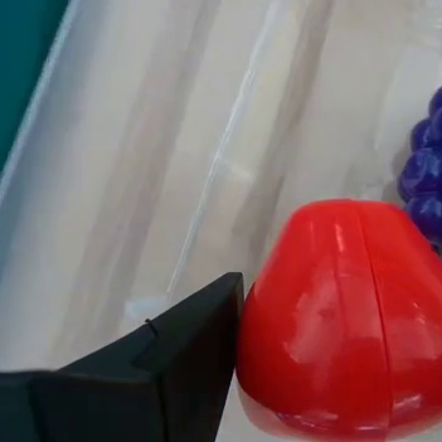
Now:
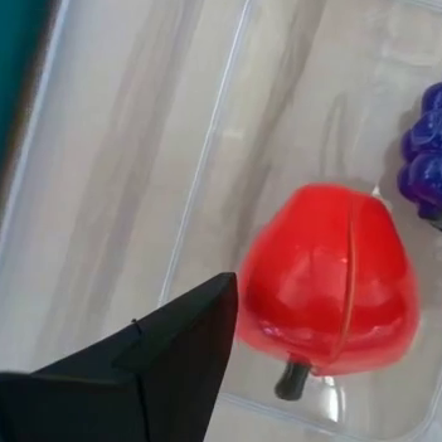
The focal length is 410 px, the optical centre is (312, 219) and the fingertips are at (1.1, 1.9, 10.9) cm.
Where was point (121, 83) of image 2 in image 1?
[131, 111]
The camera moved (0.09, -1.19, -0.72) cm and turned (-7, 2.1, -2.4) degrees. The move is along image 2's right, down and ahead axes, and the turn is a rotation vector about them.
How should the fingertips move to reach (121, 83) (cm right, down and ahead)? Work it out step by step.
In image 1: (131, 111)
Lens distortion: small
Corrected for the turn = (131, 111) rotated by (7, -2.1, 2.4) degrees = (111, 44)
Disparity in y = 44 - 83 = -39 px
Pixels from centre = 44 - 219 = -175 px
Depth = (focal length * move down - pixels from centre * move ahead) / disparity = (410 * (-1.19) - (-175) * (-0.72)) / (-39) = (-487.9 - 126) / (-39) = -613.9 / (-39) = 15.7 cm
Right of the camera = (x - centre x) * depth / focal length = (121 - 312) * 15.7 / 410 = -7.3 cm
Down from the camera = (y - centre y) * depth / focal length = (83 - 219) * 15.7 / 410 = -5.2 cm
From the fingertips = (right, down, depth) - fingertips = (-7.3, -5.2, 15.7) - (1.1, 1.9, 10.9) = (-8.4, -7.1, 4.8) cm
Between the fingers? no
